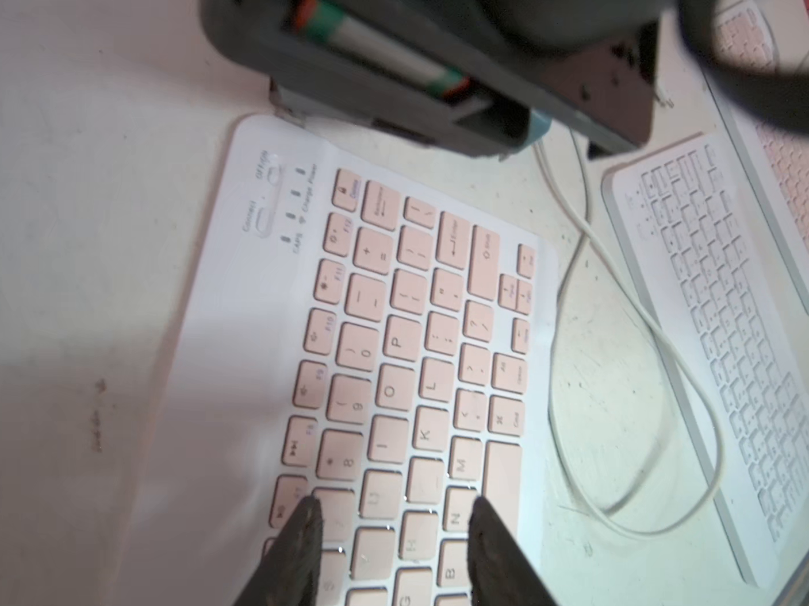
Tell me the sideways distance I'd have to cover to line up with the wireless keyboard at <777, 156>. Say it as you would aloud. Three hundred thirty-four millimetres right.
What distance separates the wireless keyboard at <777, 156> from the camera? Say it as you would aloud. Three hundred thirty-two millimetres.
